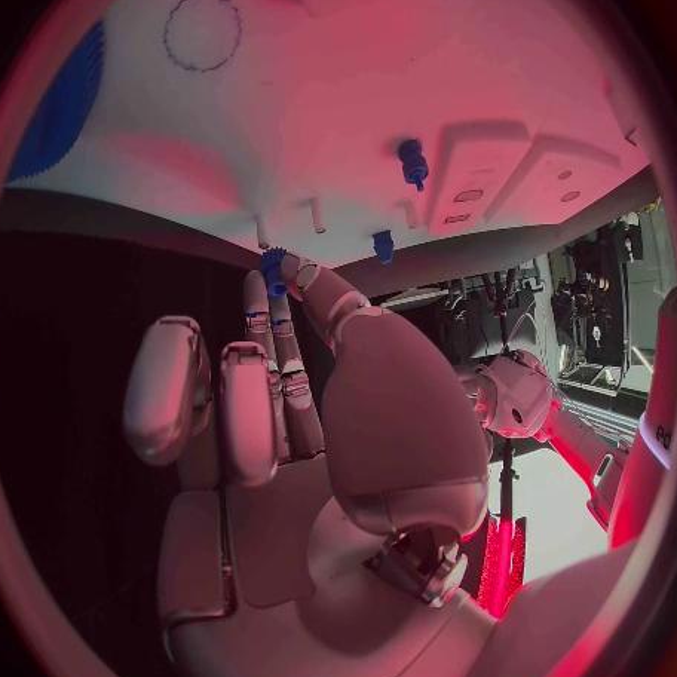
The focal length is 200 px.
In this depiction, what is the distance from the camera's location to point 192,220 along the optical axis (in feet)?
0.329

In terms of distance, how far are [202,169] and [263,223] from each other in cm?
5.5

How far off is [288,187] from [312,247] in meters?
0.092

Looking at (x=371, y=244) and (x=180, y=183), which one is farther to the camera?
(x=371, y=244)

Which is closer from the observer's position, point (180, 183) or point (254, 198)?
point (180, 183)

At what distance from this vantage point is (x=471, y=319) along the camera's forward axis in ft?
4.310

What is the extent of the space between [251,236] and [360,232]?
0.103 meters

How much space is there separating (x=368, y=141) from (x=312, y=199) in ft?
0.173

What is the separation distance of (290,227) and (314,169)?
0.060m

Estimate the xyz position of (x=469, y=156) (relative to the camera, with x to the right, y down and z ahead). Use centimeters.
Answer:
(7.8, -8.5, 8.5)

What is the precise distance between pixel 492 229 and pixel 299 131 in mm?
264

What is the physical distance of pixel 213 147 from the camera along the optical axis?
64mm

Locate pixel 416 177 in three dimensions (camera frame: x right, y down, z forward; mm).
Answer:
(44, -71, 93)

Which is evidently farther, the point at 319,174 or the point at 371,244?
the point at 371,244

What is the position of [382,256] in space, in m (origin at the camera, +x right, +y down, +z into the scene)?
(0.045, -0.068, 0.197)

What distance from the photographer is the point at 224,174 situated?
81 millimetres

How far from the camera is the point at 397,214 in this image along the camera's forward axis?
164 millimetres

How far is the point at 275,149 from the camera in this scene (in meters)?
0.078

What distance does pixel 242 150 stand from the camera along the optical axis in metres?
0.072

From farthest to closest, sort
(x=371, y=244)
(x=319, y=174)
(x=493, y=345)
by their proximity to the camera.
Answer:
(x=493, y=345), (x=371, y=244), (x=319, y=174)

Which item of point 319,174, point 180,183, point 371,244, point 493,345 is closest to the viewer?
point 180,183

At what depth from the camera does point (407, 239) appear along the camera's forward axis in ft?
0.738

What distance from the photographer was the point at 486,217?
16.6cm
